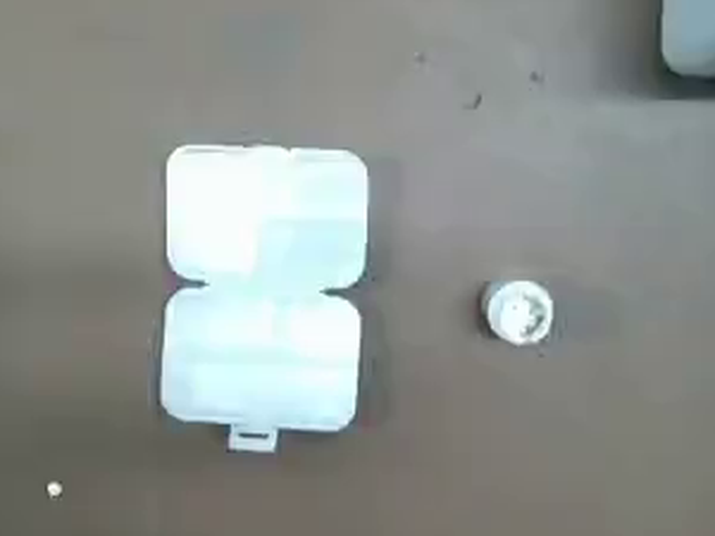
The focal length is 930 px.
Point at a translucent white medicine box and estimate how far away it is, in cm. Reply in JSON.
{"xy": [265, 222], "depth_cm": 50.3}
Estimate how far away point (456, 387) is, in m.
0.526
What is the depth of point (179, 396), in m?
0.519
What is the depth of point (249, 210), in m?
0.505
